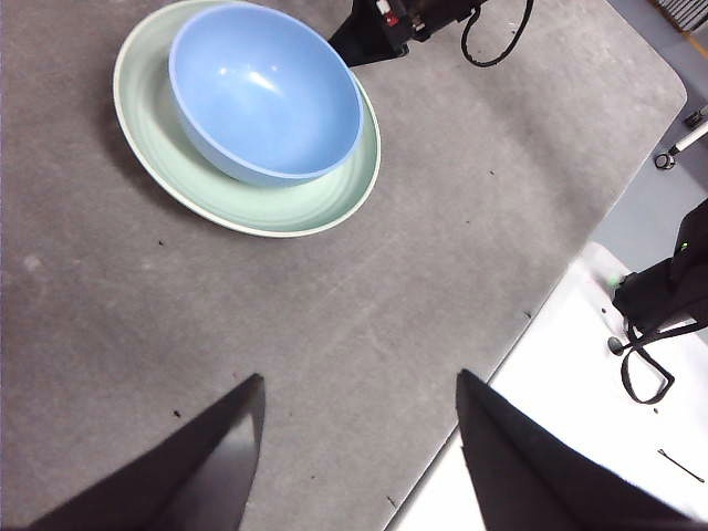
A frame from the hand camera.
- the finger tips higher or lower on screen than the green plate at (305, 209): lower
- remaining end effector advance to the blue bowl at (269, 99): 14 inches
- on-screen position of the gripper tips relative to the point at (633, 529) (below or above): above
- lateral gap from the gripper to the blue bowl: 3 inches to the left
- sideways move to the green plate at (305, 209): 2 inches to the left
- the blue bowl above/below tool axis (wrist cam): 2 inches up
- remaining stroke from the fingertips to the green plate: 12 inches
